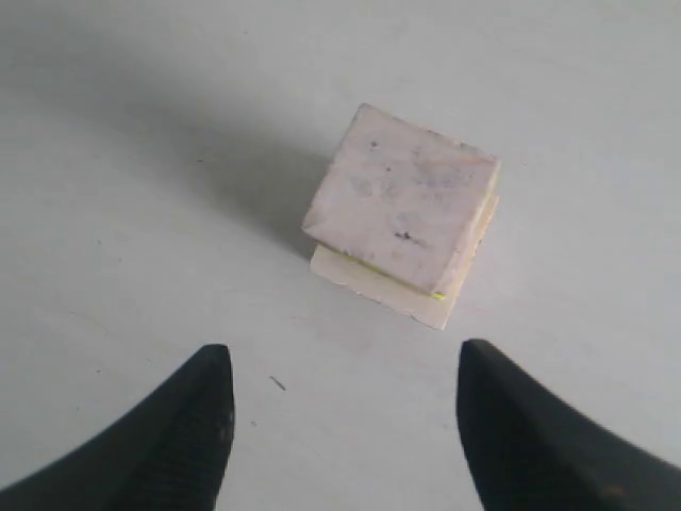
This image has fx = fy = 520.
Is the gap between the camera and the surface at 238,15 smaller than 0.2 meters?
No.
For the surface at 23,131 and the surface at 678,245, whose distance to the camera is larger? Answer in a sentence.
Comparing how far the surface at 23,131 and the surface at 678,245 are from the camera, the farther is the surface at 23,131.
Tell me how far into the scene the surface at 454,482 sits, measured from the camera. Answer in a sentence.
The z-distance from the camera to the surface at 454,482 is 0.352 meters.
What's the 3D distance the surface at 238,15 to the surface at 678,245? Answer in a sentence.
The estimated distance from the surface at 678,245 to the surface at 238,15 is 0.344 meters.
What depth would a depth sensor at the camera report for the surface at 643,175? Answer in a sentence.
The surface at 643,175 appears at a camera distance of 0.354 meters.
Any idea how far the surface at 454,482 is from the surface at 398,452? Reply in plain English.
Straight-line distance, the surface at 454,482 to the surface at 398,452: 0.041 meters.
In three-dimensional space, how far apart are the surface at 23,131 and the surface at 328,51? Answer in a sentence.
The distance separating the surface at 23,131 and the surface at 328,51 is roughly 0.238 meters.
